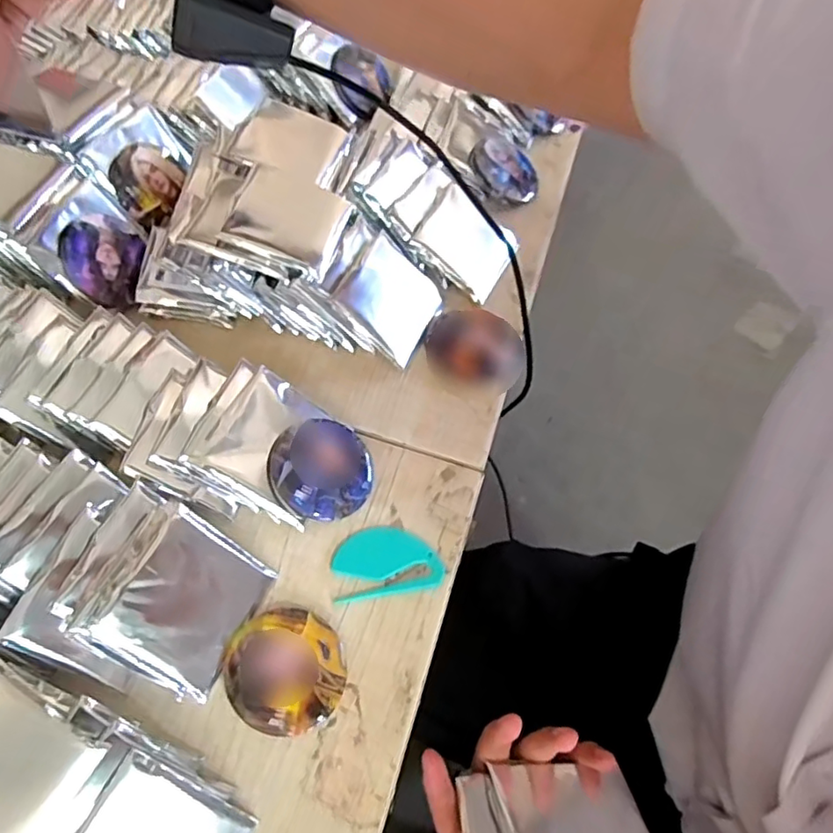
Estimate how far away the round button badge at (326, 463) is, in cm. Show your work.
Edge pixels: (266, 469), (373, 469)
Physical size ≈ 7.4 cm
Apparent size = 373 - 266 = 107 px
Focal length ≈ 590 px
Distance = focal length × physical size / apparent size = 590 × 7.4 / 107 = 40.8 cm
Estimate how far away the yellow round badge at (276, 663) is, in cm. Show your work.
Edge pixels: (283, 605), (283, 737)
Physical size ≈ 8.1 cm
Apparent size = 737 - 605 = 132 px
Distance = focal length × physical size / apparent size = 590 × 8.1 / 132 = 36.2 cm
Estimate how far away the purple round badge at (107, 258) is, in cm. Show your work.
Edge pixels: (106, 216), (106, 309)
Physical size ≈ 7.5 cm
Apparent size = 309 - 216 = 93 px
Distance = focal length × physical size / apparent size = 590 × 7.5 / 93 = 47.6 cm
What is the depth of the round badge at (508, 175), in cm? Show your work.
Edge pixels: (503, 135), (503, 205)
Physical size ≈ 6.5 cm
Apparent size = 205 - 135 = 70 px
Distance = focal length × physical size / apparent size = 590 × 6.5 / 70 = 54.8 cm
